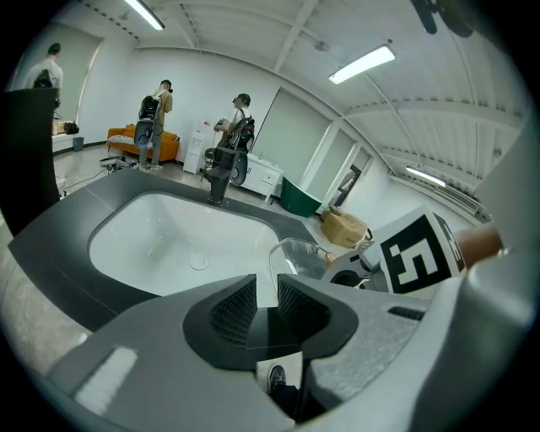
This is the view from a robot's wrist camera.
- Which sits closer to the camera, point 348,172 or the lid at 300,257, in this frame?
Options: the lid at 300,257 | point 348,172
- the lid at 300,257
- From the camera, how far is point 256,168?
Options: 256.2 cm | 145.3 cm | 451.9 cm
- 256.2 cm
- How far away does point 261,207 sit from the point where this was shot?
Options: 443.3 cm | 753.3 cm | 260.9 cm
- 260.9 cm
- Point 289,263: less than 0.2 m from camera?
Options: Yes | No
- No
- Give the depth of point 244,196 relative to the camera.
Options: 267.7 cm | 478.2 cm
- 267.7 cm
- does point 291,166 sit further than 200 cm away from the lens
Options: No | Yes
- Yes
